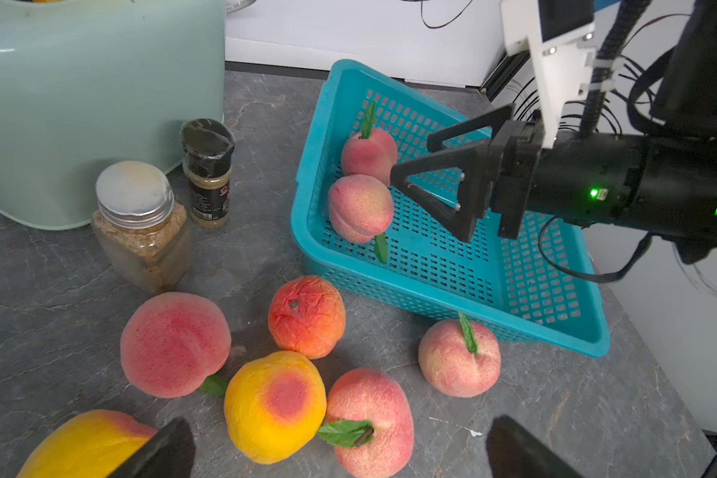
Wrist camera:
With the gripper as reference, the pink peach at pixel x=372, y=425 sits to the right.
The along-axis distance from the fingertips to the pink peach at pixel x=372, y=425 works out to 100mm.
